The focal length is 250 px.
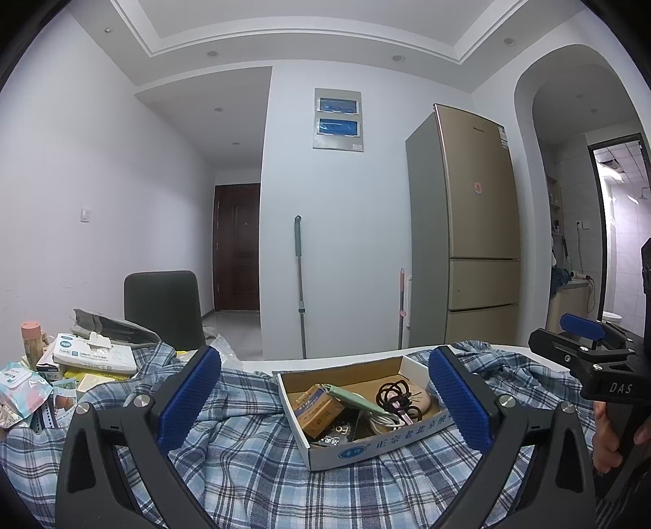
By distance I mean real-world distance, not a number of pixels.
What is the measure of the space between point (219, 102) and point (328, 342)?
2.343 meters

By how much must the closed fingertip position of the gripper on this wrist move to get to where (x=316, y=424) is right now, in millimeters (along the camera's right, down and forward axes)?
(-10, 129, 109)

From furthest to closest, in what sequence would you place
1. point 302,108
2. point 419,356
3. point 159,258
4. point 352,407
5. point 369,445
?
point 159,258
point 302,108
point 419,356
point 352,407
point 369,445

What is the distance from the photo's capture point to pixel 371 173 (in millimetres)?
1493

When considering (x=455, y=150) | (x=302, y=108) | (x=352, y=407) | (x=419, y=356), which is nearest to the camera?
(x=352, y=407)

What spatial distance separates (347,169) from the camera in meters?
1.480

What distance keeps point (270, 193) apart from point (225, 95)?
1.309m

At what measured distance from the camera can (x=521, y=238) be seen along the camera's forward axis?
1292 mm

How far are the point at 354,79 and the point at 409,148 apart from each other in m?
0.697

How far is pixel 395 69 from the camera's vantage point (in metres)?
1.447

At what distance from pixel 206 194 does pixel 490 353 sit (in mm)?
4088

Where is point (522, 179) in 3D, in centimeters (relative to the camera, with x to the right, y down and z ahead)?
(133.8, -64.7, 121.5)

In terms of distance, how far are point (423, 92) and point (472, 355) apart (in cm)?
199.1

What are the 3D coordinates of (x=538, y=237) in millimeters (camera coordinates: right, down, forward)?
(1386, -246, 1168)

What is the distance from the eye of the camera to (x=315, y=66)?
1.388m

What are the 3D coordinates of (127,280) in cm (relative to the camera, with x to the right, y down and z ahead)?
(-80.8, 2.2, 78.7)

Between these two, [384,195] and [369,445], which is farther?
[384,195]

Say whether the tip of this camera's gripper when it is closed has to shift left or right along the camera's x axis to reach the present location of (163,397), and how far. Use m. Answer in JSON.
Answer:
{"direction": "left", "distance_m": 0.059}

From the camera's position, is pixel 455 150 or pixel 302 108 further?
pixel 302 108

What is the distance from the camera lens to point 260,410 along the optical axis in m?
0.309

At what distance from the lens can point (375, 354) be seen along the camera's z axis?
575 mm

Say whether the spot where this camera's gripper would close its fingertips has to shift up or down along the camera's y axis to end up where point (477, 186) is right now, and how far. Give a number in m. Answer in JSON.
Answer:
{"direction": "up", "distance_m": 0.484}

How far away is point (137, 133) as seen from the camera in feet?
4.893

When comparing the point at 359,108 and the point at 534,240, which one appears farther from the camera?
the point at 359,108

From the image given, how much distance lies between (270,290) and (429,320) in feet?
3.089

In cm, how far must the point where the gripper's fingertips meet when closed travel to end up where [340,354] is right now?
148.5

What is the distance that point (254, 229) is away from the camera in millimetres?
3956
